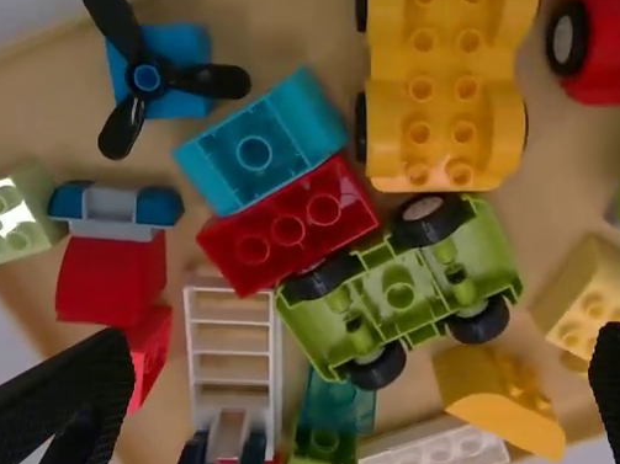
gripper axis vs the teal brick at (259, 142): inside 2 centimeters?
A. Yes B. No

B

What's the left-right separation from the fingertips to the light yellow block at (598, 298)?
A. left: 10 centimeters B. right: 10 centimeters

B

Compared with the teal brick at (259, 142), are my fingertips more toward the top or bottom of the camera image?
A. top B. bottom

B

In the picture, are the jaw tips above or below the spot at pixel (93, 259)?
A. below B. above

A

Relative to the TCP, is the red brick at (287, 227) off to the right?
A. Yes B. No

B

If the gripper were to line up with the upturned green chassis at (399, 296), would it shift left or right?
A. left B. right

B

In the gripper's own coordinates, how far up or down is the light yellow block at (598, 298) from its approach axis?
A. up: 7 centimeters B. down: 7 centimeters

B

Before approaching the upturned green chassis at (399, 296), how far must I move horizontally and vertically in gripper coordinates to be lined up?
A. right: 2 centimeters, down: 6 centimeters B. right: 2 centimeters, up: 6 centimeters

A

